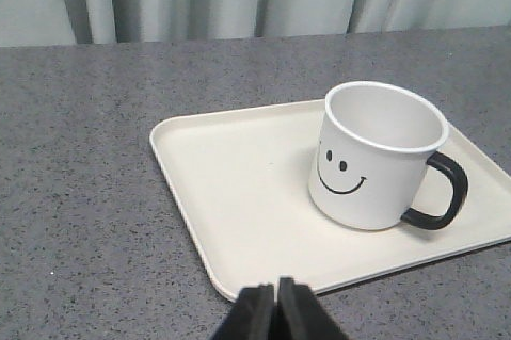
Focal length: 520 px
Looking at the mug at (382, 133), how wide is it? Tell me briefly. The breadth of the mug at (382, 133) is about 10.6 centimeters.
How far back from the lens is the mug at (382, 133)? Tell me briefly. The distance from the camera to the mug at (382, 133) is 43.2 centimeters.
